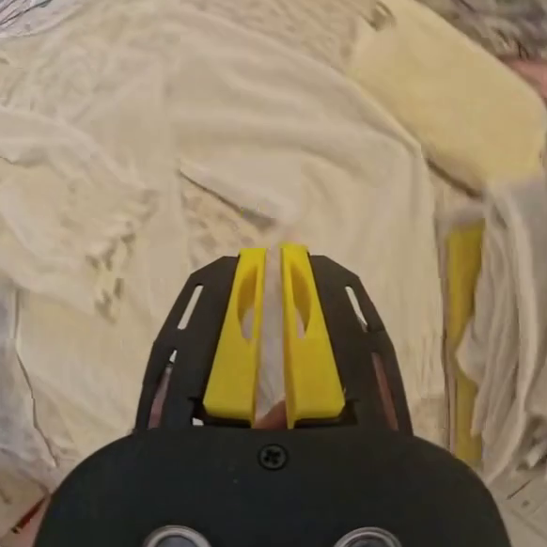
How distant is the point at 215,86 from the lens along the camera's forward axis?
270mm

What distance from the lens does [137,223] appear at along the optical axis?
0.254 metres

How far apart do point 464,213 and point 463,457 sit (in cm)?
30.6

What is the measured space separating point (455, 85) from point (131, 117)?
38.8 cm

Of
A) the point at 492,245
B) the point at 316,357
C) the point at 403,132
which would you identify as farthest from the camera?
the point at 403,132

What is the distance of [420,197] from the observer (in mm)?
270

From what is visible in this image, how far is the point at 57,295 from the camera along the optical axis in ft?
0.829

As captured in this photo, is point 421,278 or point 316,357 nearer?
point 316,357

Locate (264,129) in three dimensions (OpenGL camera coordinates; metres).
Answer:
(-0.010, 0.162, -0.269)

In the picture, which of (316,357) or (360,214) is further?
(360,214)

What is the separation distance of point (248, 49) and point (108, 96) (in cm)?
20.0

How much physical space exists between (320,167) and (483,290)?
8.53 inches

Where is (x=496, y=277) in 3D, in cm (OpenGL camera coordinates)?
(20.9, -0.8, -19.4)

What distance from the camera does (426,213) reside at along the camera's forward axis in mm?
269

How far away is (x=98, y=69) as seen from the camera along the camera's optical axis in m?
0.259

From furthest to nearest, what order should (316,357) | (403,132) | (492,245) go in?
(403,132) > (492,245) > (316,357)

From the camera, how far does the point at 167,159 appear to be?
0.846 ft

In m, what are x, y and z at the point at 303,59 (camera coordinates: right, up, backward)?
(0.040, 0.282, -0.276)

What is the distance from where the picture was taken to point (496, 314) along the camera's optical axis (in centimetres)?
19.5

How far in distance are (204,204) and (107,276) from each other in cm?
13.4

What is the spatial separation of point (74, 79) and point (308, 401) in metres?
0.480

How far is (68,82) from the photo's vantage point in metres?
0.253
